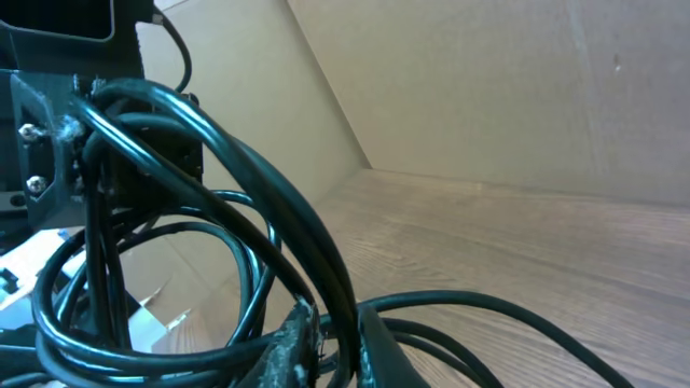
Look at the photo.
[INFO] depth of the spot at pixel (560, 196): 62.7 centimetres
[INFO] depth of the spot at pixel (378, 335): 7.3 centimetres
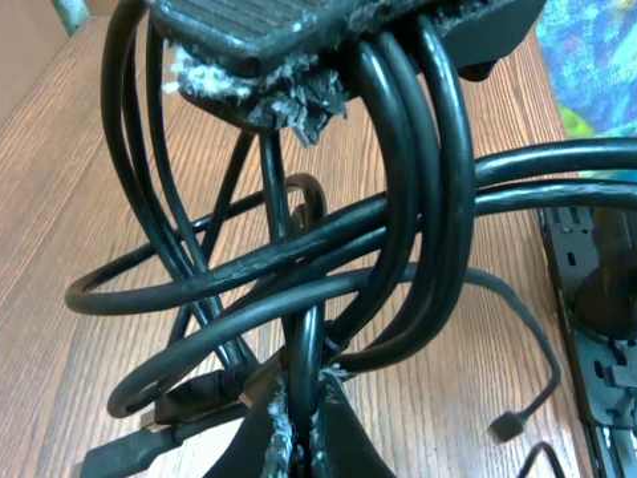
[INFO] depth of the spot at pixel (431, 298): 8.2 centimetres
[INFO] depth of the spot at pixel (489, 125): 58.0 centimetres
